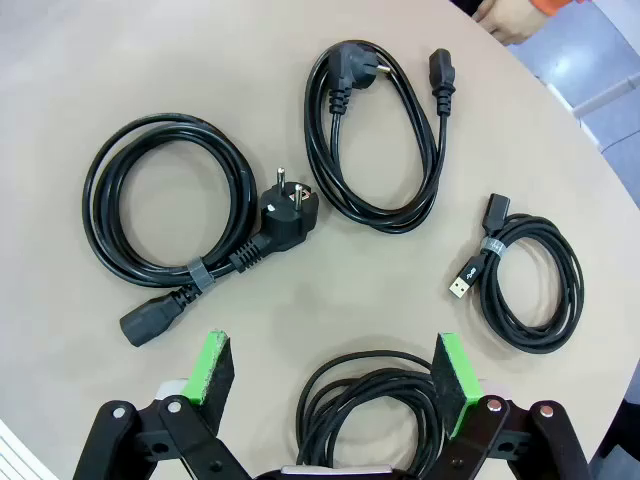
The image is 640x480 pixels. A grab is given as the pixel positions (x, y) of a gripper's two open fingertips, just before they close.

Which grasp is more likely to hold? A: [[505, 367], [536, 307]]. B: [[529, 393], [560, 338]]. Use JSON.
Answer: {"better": "A", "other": "finger_hits_object"}

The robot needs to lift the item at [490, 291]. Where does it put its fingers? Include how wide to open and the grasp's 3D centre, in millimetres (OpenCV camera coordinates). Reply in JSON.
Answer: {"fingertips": [[519, 204], [523, 251]], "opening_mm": 43, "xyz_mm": [178, -18, 286]}

